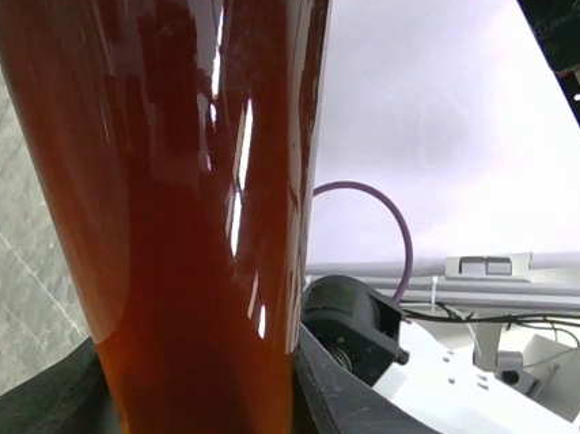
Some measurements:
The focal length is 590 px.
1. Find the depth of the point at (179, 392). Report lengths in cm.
Approximately 9.8 cm.
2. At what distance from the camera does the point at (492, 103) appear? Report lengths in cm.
Approximately 60.4 cm.
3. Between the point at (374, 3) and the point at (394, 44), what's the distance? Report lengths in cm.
Approximately 4.5 cm.
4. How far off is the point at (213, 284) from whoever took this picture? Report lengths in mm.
Approximately 91 mm.
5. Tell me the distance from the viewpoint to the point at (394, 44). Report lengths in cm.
Approximately 57.3 cm.
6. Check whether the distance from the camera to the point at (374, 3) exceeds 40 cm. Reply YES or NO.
YES.
